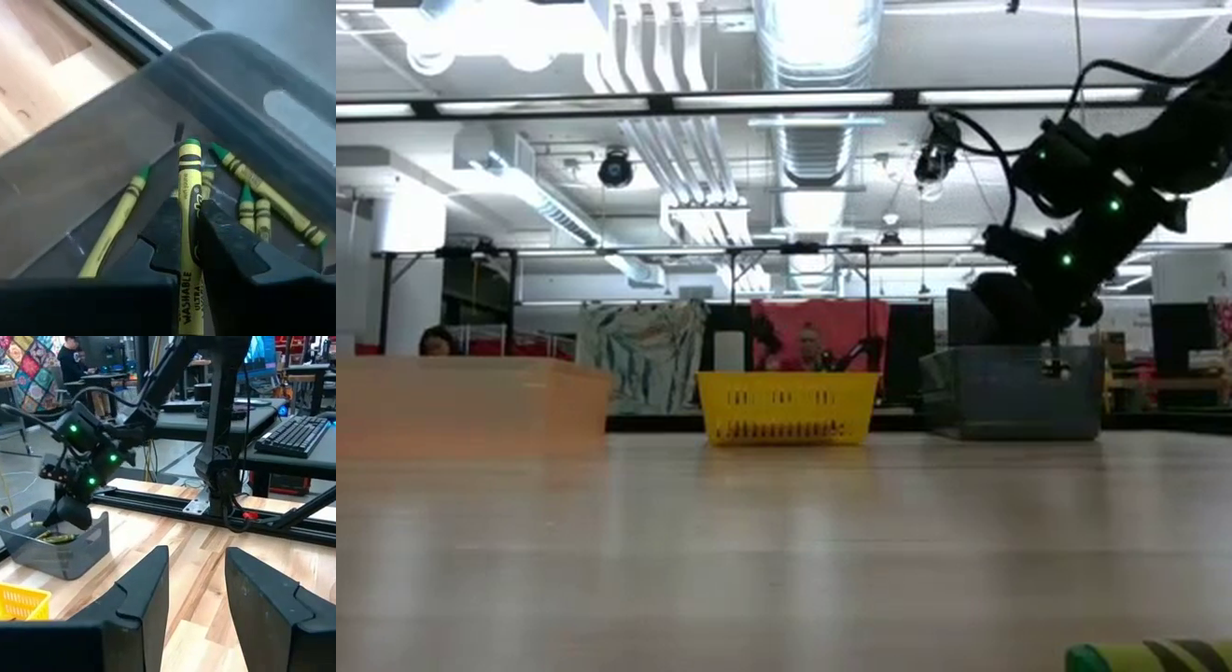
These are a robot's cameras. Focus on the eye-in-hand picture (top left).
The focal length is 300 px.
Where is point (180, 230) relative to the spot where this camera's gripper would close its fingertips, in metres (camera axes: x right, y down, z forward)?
(-0.008, -0.002, -0.029)

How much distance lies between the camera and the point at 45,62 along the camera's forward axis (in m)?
0.239

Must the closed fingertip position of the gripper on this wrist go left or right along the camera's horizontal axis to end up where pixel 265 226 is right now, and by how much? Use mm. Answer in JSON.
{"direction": "right", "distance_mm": 48}

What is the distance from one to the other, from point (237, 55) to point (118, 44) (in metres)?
0.136

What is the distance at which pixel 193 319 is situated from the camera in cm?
8.7

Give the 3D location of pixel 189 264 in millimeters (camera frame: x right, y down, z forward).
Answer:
(7, 29, 92)

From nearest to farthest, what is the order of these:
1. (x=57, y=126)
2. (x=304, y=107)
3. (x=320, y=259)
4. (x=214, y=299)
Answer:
(x=214, y=299) < (x=304, y=107) < (x=320, y=259) < (x=57, y=126)

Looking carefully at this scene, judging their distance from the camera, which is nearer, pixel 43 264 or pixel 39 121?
pixel 43 264

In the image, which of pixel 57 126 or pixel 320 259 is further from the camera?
pixel 57 126

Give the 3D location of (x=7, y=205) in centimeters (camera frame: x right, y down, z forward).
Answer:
(-9.5, 2.2, 17.9)

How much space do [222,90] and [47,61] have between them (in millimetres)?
157

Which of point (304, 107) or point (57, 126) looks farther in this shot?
point (57, 126)

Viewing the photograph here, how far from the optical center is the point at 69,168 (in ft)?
0.645

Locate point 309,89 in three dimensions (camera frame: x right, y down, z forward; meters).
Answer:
(0.069, -0.038, 0.147)

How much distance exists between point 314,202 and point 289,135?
53 millimetres

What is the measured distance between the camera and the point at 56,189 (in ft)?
0.617

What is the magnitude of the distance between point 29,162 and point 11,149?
0.053 ft

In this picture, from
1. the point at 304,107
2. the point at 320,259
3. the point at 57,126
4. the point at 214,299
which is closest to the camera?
the point at 214,299

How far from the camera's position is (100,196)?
0.621ft

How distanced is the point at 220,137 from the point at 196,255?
0.137 meters

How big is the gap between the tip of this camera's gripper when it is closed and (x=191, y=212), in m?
0.011

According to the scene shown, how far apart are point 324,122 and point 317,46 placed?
6.024 ft

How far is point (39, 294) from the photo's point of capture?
0.110ft

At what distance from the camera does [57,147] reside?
0.203 metres

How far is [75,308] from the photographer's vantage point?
0.034 meters

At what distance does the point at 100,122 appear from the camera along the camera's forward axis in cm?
21.7

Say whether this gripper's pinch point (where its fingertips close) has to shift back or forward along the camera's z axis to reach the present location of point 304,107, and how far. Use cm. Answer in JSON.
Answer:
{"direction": "forward", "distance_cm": 3.9}
